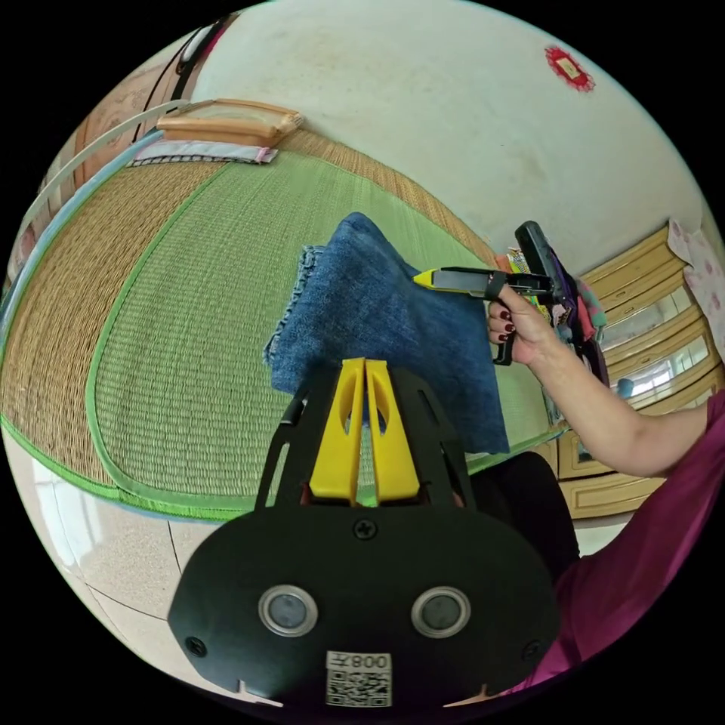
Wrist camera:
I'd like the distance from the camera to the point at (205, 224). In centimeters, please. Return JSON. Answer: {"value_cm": 37.3}
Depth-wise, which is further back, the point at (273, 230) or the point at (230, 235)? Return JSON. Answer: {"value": "point at (273, 230)"}
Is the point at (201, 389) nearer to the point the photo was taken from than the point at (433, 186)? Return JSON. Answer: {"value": true}
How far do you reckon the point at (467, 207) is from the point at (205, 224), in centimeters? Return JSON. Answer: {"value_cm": 184.4}
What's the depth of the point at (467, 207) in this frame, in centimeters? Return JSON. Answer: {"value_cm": 132.9}
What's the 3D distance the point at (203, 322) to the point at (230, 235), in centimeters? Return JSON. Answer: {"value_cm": 25.8}
